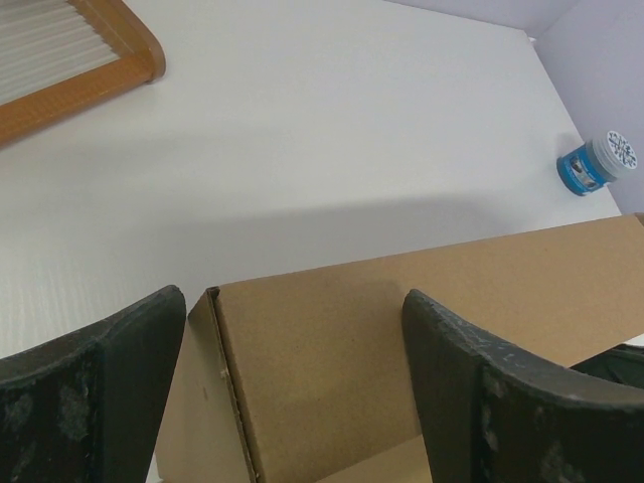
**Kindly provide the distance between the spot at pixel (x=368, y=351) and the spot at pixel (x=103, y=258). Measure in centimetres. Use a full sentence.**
From the spot at pixel (x=368, y=351) to the spot at pixel (x=103, y=258) it is 22.1 centimetres.

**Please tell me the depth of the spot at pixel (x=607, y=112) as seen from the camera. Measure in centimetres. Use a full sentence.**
The distance from the camera to the spot at pixel (x=607, y=112) is 68.7 centimetres.

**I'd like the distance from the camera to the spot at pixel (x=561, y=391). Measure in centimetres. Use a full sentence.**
The spot at pixel (x=561, y=391) has a depth from the camera of 6.4 centimetres.

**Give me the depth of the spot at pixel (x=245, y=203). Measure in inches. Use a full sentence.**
The camera is separated from the spot at pixel (x=245, y=203) by 13.7 inches.

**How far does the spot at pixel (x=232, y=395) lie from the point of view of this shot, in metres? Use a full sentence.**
In this image, the depth of the spot at pixel (x=232, y=395) is roughly 0.108 metres.

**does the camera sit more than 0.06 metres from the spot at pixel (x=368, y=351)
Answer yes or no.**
yes

